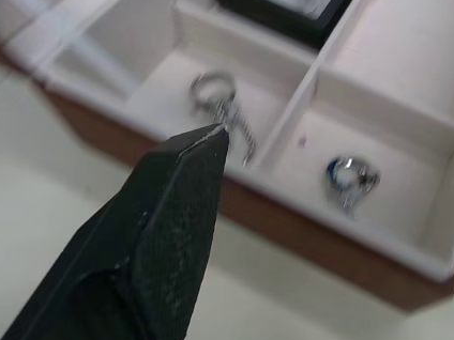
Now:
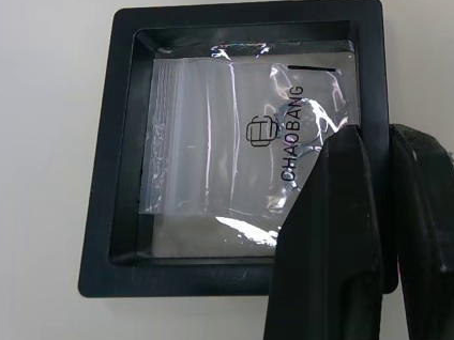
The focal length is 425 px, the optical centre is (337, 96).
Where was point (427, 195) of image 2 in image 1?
on the gripper
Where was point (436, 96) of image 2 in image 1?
out of view
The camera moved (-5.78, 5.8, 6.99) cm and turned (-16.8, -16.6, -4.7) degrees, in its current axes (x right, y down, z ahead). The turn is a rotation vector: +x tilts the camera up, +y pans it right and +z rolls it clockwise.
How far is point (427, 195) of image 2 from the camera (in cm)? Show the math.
Same point in image 1: it moves with the camera, so can't triangulate
Depth by eye ≈ 6.9 cm
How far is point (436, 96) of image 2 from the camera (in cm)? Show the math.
Same point in image 1: out of view, so can't triangulate
Depth by eye ≈ 11.2 cm
